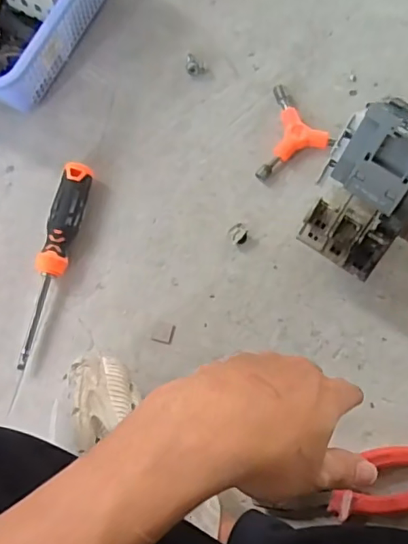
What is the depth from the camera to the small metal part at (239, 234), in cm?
51.6
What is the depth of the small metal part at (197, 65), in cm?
56.8
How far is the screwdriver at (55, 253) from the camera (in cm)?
49.6
